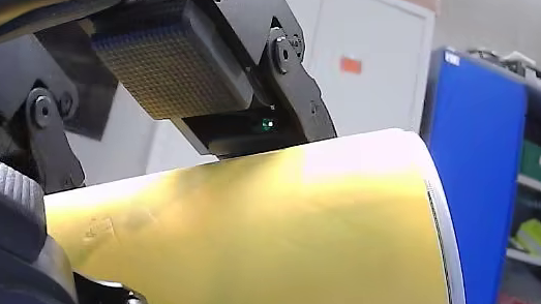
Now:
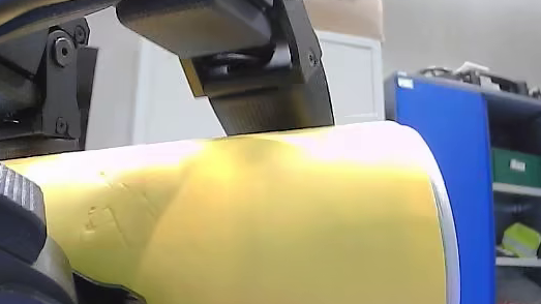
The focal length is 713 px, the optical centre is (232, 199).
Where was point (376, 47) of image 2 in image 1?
[429, 18]
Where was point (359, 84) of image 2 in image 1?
[406, 50]
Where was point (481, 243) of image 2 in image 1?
[496, 232]
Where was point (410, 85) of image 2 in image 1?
[456, 62]
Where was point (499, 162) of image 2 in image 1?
[528, 156]
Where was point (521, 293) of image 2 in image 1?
[525, 289]
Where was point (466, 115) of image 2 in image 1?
[505, 103]
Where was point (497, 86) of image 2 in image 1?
[540, 81]
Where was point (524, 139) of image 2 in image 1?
out of view
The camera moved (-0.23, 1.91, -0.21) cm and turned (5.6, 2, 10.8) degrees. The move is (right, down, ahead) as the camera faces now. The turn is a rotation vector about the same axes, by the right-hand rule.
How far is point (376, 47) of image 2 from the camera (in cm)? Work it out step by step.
Same point in image 1: (429, 18)
Lens distortion: too large to triangulate
Depth: about 266.0 cm
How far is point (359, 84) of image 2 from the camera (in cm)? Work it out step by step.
Same point in image 1: (406, 50)
Lens distortion: too large to triangulate
Depth: about 261.2 cm
